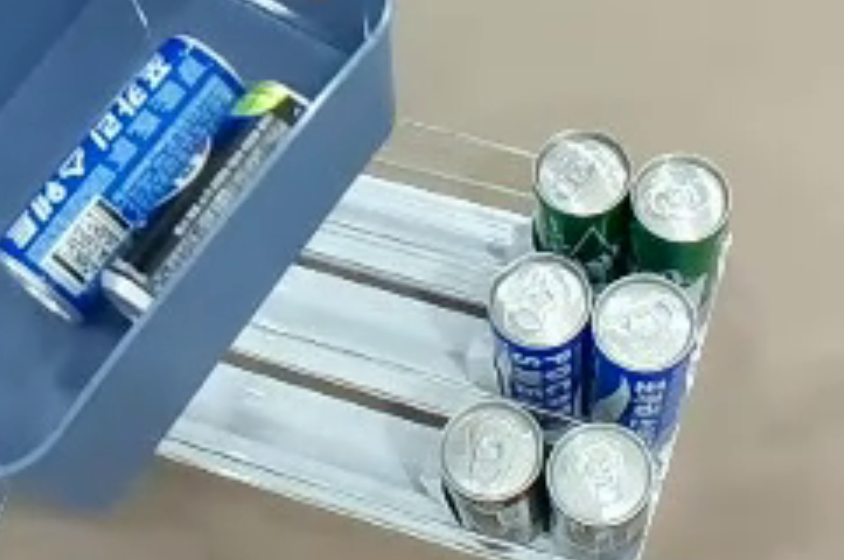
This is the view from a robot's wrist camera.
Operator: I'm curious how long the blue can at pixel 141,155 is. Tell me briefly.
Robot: About 14.2 cm, I think.
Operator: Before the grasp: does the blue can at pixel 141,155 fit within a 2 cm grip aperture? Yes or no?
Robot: no
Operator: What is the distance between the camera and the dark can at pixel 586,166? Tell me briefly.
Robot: 64.6 cm or so.
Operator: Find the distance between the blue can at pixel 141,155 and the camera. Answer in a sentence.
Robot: It's roughly 57.7 cm from the lens.
